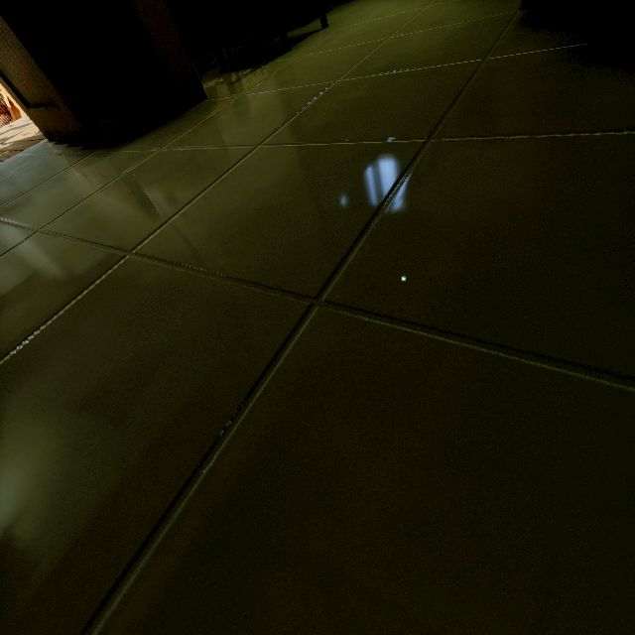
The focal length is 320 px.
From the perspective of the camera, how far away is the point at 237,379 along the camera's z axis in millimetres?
406

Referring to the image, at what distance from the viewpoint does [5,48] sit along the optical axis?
137 centimetres

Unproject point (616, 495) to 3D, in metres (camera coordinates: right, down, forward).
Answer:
(0.23, 0.14, 0.24)

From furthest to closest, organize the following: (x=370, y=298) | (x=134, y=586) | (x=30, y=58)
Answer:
(x=30, y=58)
(x=370, y=298)
(x=134, y=586)

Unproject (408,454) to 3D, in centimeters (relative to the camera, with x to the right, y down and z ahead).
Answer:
(9, 13, 30)

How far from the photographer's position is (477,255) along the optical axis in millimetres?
438

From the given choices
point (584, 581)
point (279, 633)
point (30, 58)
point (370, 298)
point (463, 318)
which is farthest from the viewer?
point (30, 58)

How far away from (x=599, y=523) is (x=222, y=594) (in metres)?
0.30

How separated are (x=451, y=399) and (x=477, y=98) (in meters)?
0.79

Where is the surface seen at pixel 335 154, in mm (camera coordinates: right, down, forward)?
(44, -394, 767)

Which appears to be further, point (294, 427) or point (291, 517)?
point (294, 427)

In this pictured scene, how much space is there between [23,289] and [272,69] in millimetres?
1546

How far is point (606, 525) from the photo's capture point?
23 centimetres

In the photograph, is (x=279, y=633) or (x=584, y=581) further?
(x=279, y=633)

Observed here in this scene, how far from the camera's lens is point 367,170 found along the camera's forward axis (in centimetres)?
67

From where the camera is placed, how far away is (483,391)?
32 cm

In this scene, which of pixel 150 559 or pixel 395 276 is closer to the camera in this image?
pixel 150 559

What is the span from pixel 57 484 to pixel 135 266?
426 mm

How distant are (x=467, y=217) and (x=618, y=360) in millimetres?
278

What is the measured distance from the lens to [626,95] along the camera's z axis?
23.7 inches

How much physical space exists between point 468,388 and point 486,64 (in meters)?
1.02

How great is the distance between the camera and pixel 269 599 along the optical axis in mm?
255

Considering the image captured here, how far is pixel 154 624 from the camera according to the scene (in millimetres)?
264
